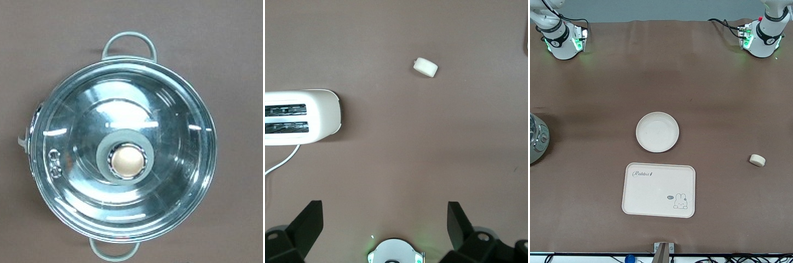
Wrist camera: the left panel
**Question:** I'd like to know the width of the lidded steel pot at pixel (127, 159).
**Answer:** Roughly 24.7 cm.

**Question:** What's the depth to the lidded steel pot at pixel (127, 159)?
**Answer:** Roughly 45.5 cm.

